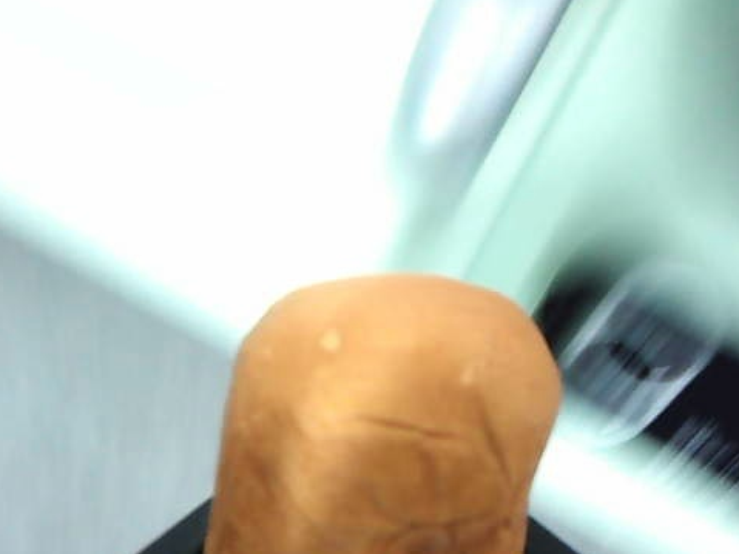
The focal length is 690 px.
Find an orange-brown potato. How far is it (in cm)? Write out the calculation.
Pixel: (392, 406)
Edges: (218, 483), (525, 530)
Size in pixels = sqrt((525 - 218)^2 + (530 - 483)^2) = 311 px
Physical size ≈ 4.1 cm
Distance = focal length * physical size / size in pixels = 690 * 4.1 / 311 = 9.1 cm
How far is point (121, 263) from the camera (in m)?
0.184
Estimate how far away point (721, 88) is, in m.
0.189
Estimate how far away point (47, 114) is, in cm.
17.7
